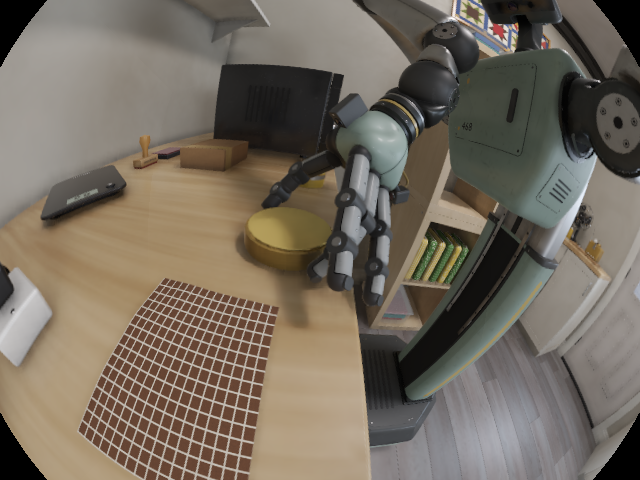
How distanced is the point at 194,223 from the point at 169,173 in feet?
0.77

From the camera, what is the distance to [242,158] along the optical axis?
49.3 centimetres

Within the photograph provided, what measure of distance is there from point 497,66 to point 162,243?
551 millimetres

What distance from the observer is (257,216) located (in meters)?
0.22

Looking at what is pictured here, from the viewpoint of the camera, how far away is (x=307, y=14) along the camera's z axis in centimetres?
68.9

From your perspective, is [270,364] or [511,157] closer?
[270,364]

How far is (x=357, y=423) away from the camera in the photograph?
89mm

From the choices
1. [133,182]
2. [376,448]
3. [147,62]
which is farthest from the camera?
[376,448]

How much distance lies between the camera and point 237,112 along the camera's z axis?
525 mm

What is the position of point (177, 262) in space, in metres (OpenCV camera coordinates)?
(-0.127, 0.020, 0.166)

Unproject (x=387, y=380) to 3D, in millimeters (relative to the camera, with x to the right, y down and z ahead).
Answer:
(262, 545, 702)

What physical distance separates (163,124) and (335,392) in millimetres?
908

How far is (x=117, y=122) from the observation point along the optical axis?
363mm

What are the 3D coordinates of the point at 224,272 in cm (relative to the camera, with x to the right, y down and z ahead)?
(-8.0, 2.7, 17.1)

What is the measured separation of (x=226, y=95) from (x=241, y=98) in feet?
0.16

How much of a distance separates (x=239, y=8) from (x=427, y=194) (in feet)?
3.62

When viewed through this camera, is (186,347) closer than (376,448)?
Yes

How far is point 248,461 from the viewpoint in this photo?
6.1 cm

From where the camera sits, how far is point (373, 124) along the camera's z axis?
0.568 feet

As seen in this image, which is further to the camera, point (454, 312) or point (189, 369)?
point (454, 312)

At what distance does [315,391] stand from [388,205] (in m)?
0.16

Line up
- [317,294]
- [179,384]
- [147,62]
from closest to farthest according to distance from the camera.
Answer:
[179,384] < [317,294] < [147,62]

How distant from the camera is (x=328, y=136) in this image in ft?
0.69
